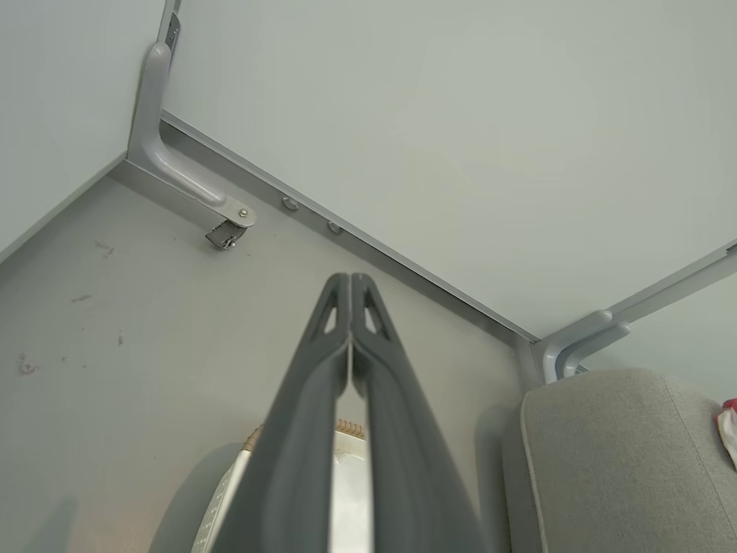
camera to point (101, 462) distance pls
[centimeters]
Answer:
37.9 cm from the camera.
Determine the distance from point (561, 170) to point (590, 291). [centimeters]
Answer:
Roughly 30.5 cm in a straight line.
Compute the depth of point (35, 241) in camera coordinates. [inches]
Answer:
The camera is 17.7 in from point (35, 241).
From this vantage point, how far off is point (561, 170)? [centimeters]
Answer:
It's roughly 60.9 cm from the lens.
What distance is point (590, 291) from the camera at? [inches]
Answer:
31.0 in or so.
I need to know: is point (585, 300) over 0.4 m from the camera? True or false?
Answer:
true
